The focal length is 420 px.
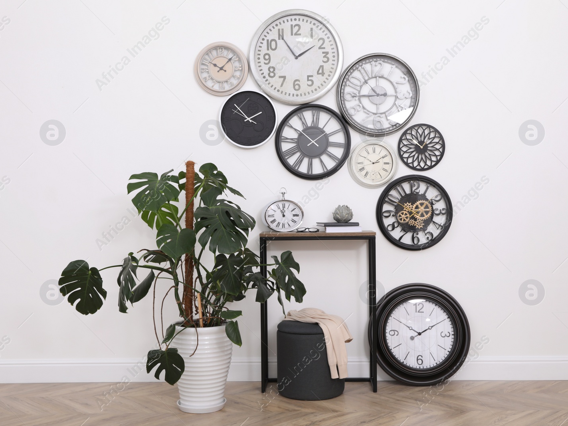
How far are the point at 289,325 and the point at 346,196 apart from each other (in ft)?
3.12

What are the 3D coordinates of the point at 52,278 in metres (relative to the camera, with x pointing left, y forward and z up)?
(1.57, 2.87, -0.44)

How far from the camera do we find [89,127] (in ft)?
9.46

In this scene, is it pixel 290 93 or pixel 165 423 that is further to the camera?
pixel 290 93

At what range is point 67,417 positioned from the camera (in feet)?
7.32

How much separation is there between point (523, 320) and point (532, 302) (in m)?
0.14

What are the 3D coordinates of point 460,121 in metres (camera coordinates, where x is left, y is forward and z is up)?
(-1.22, 2.85, 0.63)

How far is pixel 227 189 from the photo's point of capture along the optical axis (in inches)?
106

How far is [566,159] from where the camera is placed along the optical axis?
111 inches

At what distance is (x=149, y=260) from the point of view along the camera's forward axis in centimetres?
239

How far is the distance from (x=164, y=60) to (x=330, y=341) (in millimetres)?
2147

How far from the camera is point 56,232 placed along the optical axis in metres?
2.88

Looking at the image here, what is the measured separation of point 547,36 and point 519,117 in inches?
23.0

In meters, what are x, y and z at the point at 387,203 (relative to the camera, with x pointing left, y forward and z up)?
(-0.70, 2.83, 0.07)

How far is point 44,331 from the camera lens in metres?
2.85

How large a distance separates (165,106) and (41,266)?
4.49 feet

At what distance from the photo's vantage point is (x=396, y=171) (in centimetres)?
286

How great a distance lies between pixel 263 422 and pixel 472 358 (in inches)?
59.6

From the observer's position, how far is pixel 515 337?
278cm

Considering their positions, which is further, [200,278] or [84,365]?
[84,365]
